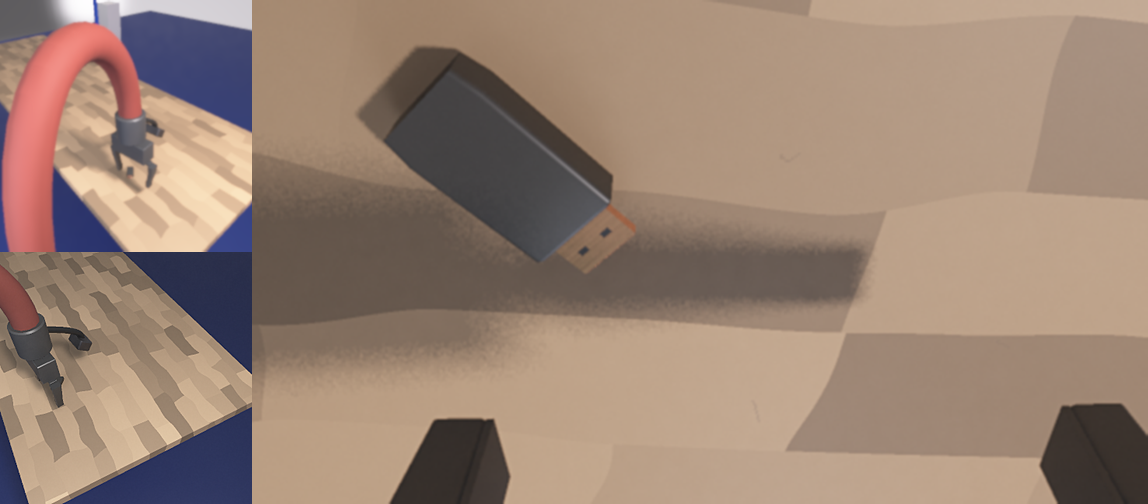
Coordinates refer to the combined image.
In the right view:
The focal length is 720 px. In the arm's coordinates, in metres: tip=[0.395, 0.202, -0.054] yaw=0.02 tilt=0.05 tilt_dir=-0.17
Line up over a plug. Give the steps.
Plug: pixel (510, 166)
Where the gripper would land: (746, 286)
Gap right in the image ≈ -0.042 m
Gap up in the image ≈ 0.038 m
Image right, in the arm's axes = (cos(yaw), sin(yaw)) = (cos(0.02), sin(0.02)) = (1.000, 0.020)
Image up, in the arm's axes = (-sin(yaw), cos(yaw)) = (-0.020, 1.000)
Move = gap right × image right + gap up × image up = -0.042 × (1.000, 0.020) + 0.038 × (-0.020, 1.000) = (-0.043, 0.037) m
Goal = tip + move = (0.395, 0.202) + (-0.043, 0.037) = (0.352, 0.239) m
Length of the move = √((-0.043)² + 0.037²) = 0.057 m
Lined up to begin with (within 0.02 m)? 0.057 ≥ 0.02, so no
